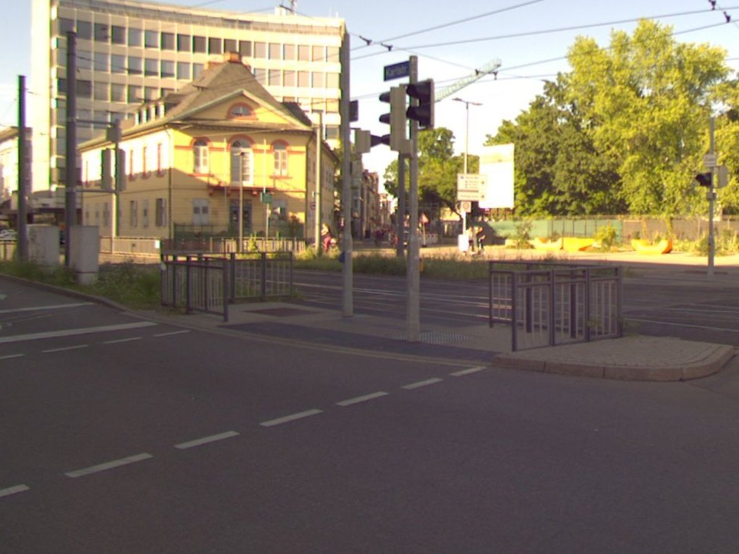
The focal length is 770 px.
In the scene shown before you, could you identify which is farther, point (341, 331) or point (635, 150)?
point (635, 150)

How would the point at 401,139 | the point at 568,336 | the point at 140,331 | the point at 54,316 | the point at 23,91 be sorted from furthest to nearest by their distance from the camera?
the point at 23,91, the point at 54,316, the point at 140,331, the point at 401,139, the point at 568,336

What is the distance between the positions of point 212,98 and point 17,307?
45727mm

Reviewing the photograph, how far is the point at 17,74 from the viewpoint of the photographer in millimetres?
27723

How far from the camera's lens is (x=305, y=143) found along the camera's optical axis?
2386 inches

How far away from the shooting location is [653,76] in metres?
68.3

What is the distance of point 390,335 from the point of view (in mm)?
9747

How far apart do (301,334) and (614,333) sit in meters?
3.94

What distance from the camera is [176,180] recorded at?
5810 cm

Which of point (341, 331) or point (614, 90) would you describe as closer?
point (341, 331)

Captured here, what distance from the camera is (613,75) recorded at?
2633 inches

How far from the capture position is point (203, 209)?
193ft

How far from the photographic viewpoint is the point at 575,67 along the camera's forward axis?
225 feet

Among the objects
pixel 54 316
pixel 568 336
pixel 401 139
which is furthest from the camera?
pixel 54 316

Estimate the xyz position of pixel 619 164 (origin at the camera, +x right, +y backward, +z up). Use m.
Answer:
(23.78, -69.93, 10.37)

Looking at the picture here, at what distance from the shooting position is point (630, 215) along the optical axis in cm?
7181

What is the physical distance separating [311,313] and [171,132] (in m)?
48.4

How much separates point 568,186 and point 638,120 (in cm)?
1151

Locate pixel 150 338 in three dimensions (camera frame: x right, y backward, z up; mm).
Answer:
(-2657, -10221, -715)

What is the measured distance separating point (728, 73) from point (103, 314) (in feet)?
235

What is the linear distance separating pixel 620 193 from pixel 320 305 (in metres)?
65.6

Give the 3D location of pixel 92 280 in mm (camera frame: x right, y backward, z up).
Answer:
(-6256, -19083, -38)
